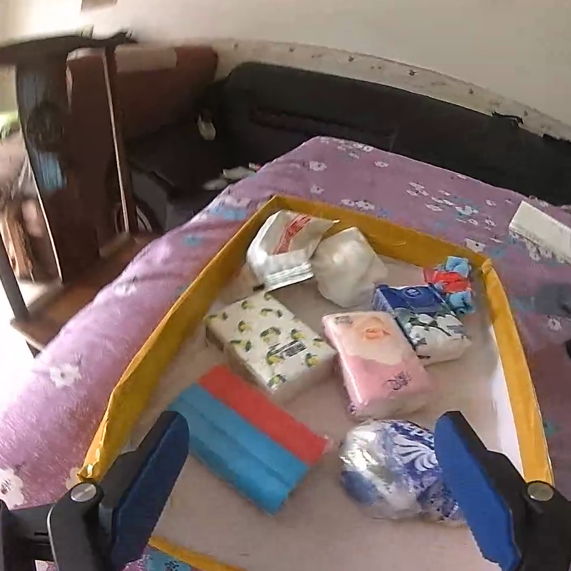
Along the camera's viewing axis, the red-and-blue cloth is 312 mm out.
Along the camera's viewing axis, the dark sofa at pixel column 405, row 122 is 1377 mm out.
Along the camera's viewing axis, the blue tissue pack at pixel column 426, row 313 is 269 mm out.
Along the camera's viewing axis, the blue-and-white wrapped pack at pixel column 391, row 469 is 169 mm out.
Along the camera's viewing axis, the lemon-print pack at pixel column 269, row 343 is 220 mm out.
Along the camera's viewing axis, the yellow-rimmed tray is 259 mm out.
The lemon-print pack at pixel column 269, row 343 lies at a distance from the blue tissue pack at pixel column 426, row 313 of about 123 mm.
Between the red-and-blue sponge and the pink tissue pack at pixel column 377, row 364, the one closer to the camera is the red-and-blue sponge.
